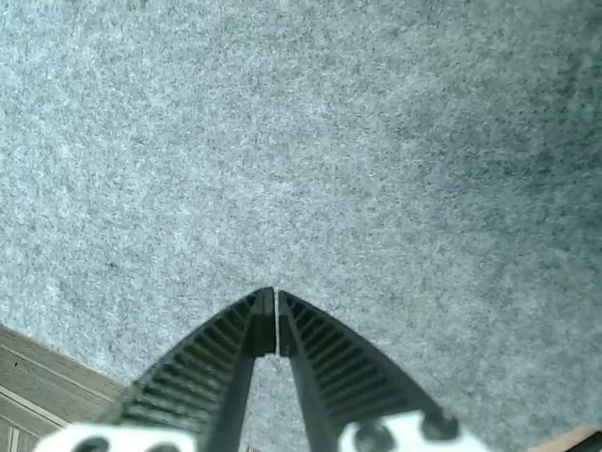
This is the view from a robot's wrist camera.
farther-by the wooden floor strip @ <38, 387> vs pixel <473, 209>: 112.2 cm
sensor-to-pixel <45, 415> distance: 133.4 cm
pixel <394, 406> camera distance: 8.4 cm
pixel <38, 298> depth value: 29.8 cm
